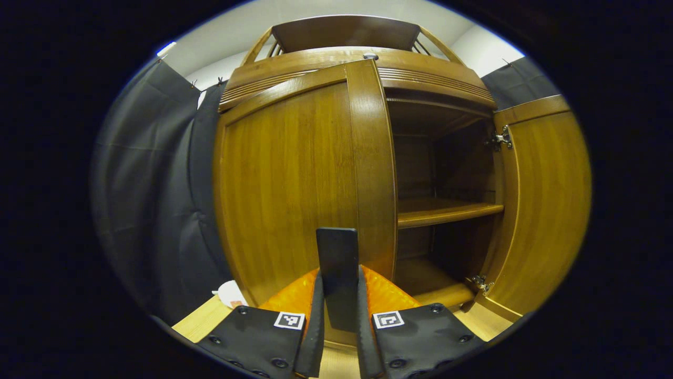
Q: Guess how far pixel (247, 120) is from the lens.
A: Roughly 21.4 cm.
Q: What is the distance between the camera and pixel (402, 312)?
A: The camera is 6.1 cm from pixel (402, 312).
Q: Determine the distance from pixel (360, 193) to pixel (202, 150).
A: Just about 105.3 cm.
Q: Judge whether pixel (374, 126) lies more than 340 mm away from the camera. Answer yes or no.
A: no
